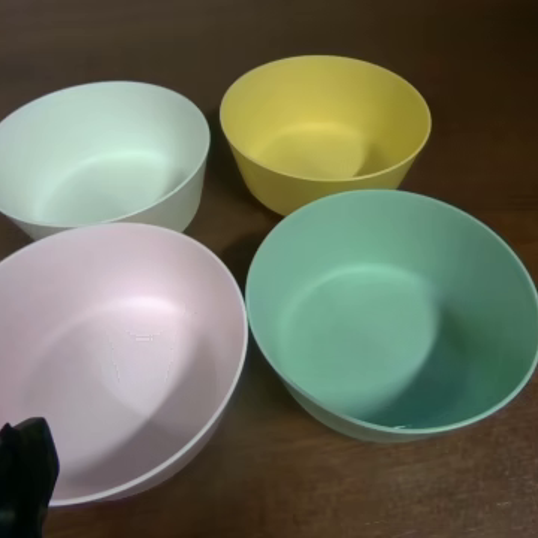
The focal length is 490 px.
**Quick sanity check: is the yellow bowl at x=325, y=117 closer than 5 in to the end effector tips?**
no

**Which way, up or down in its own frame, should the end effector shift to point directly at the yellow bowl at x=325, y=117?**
up

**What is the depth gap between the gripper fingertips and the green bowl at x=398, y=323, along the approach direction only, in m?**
0.138

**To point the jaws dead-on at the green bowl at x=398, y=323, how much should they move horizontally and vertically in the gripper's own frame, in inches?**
right by 2.1, down by 2.2

